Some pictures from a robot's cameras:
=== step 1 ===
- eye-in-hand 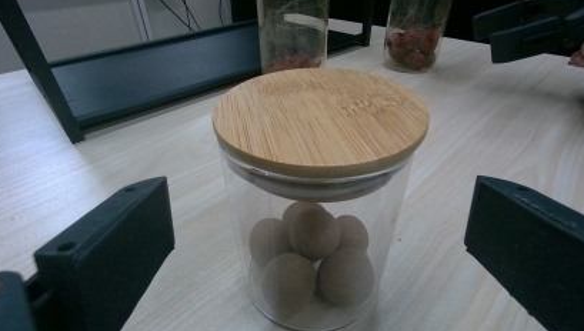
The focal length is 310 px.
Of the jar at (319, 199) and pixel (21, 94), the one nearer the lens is the jar at (319, 199).
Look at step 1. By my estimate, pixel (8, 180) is 210 mm from the camera.
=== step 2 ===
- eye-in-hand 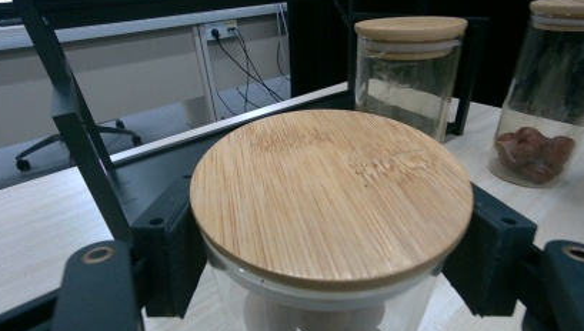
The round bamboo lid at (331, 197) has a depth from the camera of 59 mm.
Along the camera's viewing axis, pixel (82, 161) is 163 mm out.
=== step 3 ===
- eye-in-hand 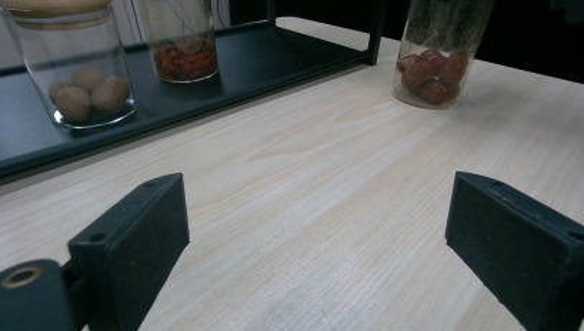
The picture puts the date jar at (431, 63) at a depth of 264 mm.
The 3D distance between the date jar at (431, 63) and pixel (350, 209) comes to 165 mm.
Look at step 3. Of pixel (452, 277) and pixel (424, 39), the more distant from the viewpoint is pixel (424, 39).
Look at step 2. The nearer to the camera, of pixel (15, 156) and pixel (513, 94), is pixel (513, 94).
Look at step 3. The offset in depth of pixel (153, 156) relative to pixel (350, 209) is 38 mm.
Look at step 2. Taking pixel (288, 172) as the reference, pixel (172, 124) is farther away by 2106 mm.
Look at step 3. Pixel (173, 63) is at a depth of 293 mm.
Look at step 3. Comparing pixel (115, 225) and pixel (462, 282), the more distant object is pixel (462, 282).
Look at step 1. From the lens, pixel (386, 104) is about 99 mm away.
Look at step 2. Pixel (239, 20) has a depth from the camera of 1593 mm.
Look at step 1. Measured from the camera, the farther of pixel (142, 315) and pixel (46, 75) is pixel (46, 75).
